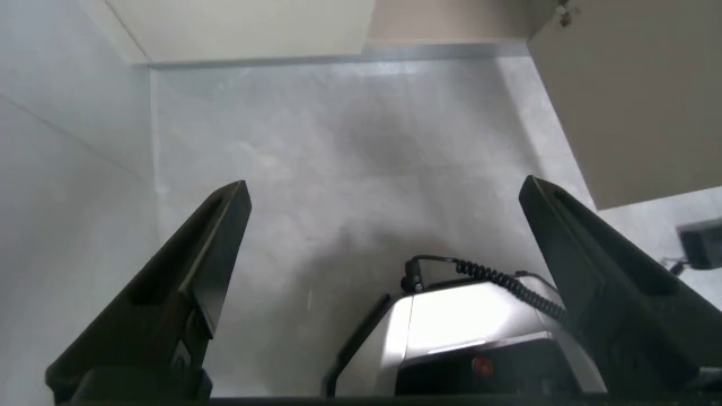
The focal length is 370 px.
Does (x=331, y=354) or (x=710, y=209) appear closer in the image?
(x=331, y=354)

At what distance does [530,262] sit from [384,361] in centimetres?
47.9

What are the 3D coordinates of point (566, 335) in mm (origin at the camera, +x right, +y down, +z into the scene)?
(316, 196, 557)

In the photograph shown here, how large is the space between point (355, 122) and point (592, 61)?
46.5 cm

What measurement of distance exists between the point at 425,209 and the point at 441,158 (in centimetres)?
12.7

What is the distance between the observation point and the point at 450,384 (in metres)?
0.514

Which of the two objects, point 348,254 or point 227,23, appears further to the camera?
point 348,254

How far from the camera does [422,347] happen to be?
0.526m

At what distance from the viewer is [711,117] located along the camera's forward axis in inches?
20.08

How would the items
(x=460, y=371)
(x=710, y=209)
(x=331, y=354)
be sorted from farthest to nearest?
(x=710, y=209), (x=331, y=354), (x=460, y=371)

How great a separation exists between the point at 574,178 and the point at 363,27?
617 millimetres

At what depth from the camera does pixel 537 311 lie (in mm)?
553

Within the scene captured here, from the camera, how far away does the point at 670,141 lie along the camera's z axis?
0.568 m

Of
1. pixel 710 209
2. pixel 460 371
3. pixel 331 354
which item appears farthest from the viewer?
pixel 710 209

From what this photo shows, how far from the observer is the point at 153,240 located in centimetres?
68.9

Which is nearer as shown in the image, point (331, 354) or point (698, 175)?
point (698, 175)

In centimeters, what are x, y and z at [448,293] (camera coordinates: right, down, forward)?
(12.8, 12.5, 53.3)

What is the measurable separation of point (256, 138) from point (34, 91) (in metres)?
0.409

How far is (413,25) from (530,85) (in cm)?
37.0

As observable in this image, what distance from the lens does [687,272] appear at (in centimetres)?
87.2

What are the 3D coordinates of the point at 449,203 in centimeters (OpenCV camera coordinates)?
(20.0, -1.0, 82.4)

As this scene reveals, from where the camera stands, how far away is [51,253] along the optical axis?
40.1 cm

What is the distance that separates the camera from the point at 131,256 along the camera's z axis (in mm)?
597
